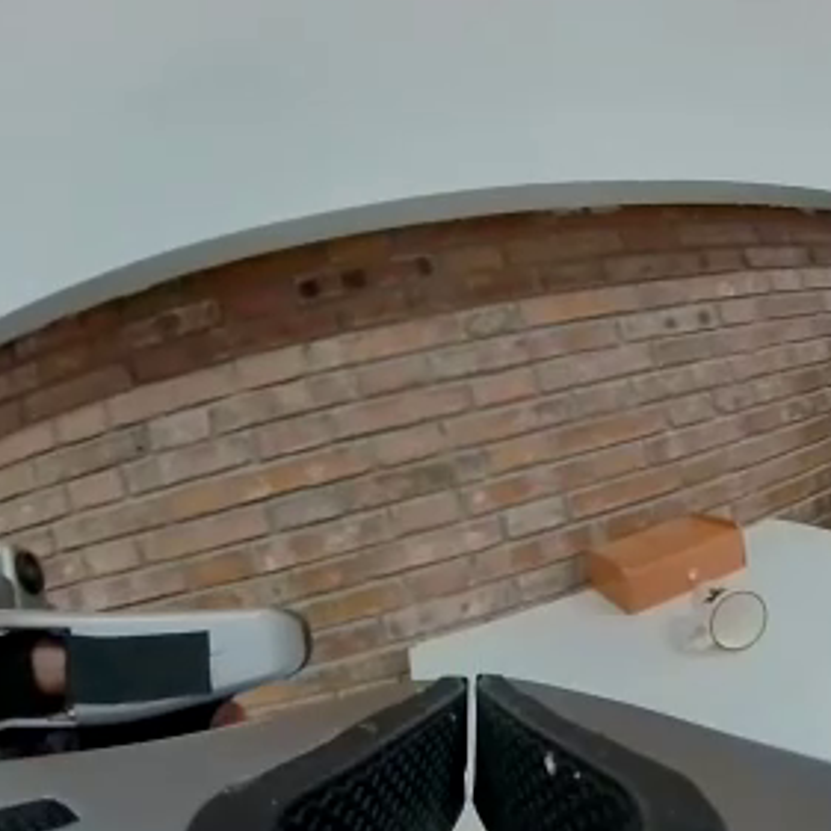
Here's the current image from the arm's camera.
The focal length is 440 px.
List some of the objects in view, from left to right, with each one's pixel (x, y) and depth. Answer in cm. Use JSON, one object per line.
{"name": "orange cardboard box", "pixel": [637, 572], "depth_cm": 66.0}
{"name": "tape roll", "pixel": [737, 619], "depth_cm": 49.4}

